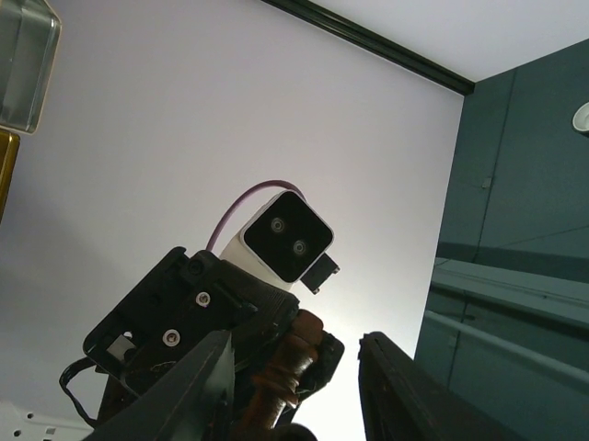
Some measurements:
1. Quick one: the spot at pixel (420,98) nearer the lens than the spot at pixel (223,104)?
no
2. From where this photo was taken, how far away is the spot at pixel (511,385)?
227.7 centimeters
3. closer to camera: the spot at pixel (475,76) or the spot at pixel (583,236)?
the spot at pixel (475,76)
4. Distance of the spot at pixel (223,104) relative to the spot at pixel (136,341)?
65.7 centimeters
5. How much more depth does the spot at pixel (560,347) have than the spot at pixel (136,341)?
188.9 centimeters
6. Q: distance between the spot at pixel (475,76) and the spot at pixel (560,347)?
192.3 centimeters
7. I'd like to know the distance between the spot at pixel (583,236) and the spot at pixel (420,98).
184.1 centimeters
